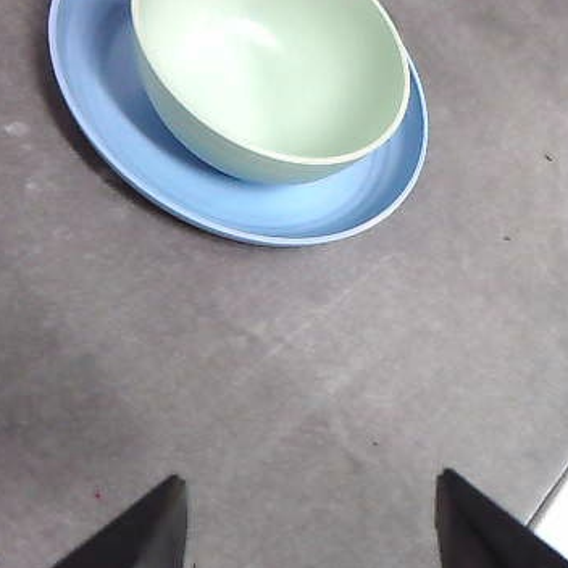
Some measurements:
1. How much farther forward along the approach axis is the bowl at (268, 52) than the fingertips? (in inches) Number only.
13.1
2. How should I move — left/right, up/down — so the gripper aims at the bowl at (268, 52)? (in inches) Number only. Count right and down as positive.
-1.0, -2.6
